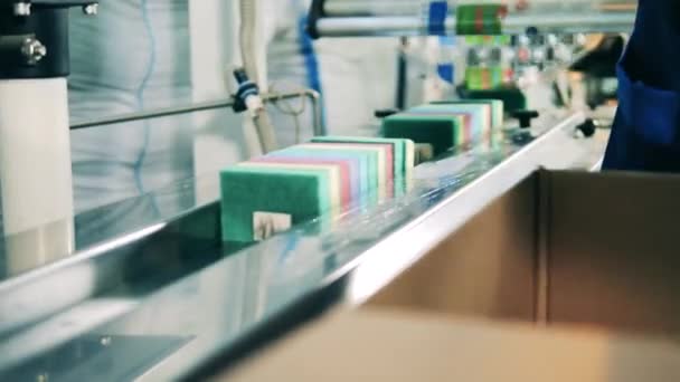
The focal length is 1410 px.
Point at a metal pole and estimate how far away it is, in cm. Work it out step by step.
Pixel: (451, 24)
Opposite edges: (317, 28), (634, 21)
Size in the image = sqrt((634 - 317)^2 + (28 - 21)^2) = 317 px
Real size ≈ 45.8 cm
Depth = focal length * real size / size in the image = 1410 * 45.8 / 317 = 203.7 cm
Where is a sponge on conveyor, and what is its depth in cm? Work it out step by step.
Pixel: (271, 199)
Opposite edges: (222, 209), (331, 185)
Size in the image = sqrt((331 - 222)^2 + (209 - 185)^2) = 112 px
Real size ≈ 9.4 cm
Depth = focal length * real size / size in the image = 1410 * 9.4 / 112 = 118.3 cm
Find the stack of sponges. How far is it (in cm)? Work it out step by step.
Pixel: (312, 183)
Opposite edges: (223, 208), (413, 154)
Size in the image = sqrt((413 - 223)^2 + (208 - 154)^2) = 198 px
Real size ≈ 16.9 cm
Depth = focal length * real size / size in the image = 1410 * 16.9 / 198 = 120.3 cm
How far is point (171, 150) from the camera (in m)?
1.905
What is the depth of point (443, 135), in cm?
154.8
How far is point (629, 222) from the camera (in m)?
1.196
